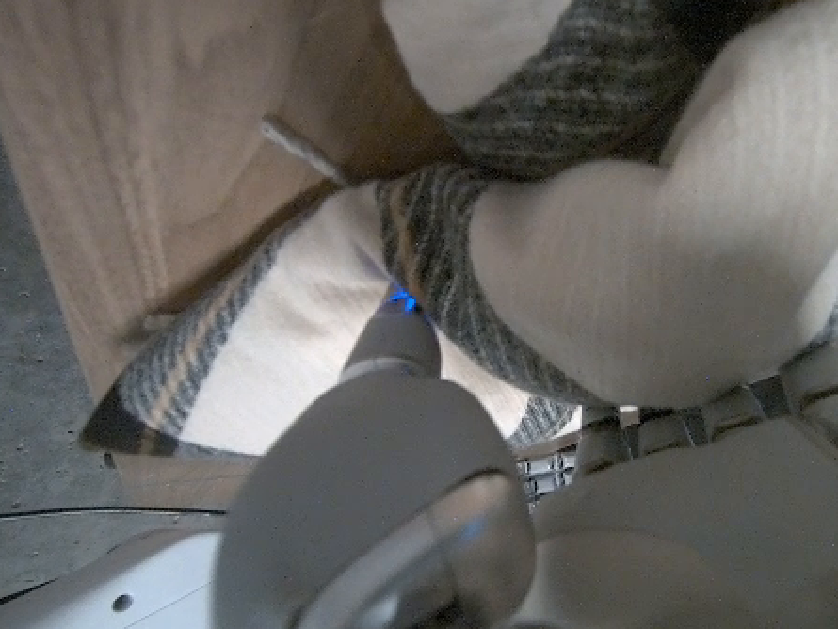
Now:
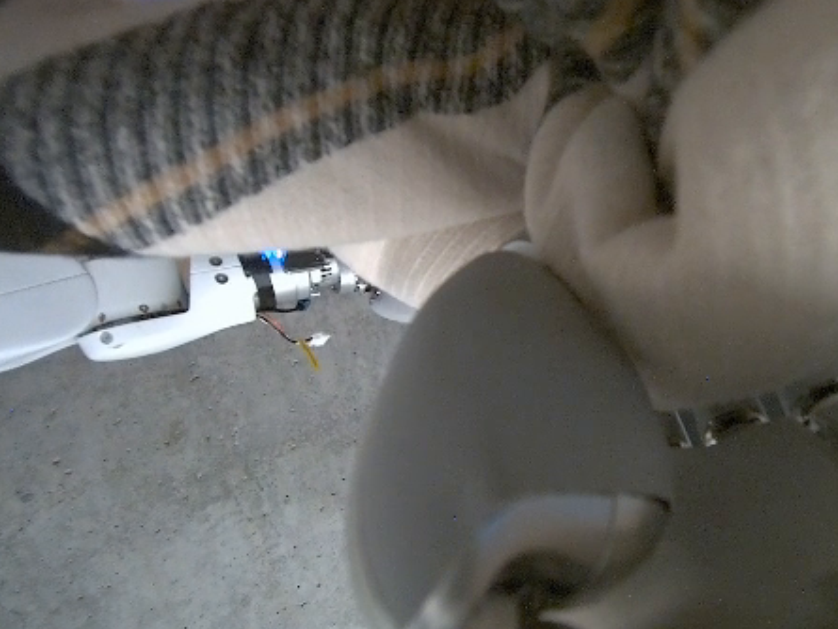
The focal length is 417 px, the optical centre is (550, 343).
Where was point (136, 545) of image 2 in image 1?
out of view
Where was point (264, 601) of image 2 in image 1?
out of view
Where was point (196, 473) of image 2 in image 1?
out of view
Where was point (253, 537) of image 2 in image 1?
out of view
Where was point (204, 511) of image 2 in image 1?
out of view
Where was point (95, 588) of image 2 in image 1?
out of view
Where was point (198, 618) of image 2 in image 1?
out of view
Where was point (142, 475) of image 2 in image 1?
out of view
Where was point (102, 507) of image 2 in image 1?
out of view
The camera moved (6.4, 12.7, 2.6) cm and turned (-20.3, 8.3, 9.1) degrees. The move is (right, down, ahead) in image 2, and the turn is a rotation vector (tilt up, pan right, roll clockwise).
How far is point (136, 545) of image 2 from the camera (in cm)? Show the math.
In image 1: out of view, so can't triangulate
Depth by eye ≈ 60.4 cm
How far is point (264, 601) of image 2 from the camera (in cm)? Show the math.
In image 1: out of view, so can't triangulate
Depth by eye ≈ 68.2 cm
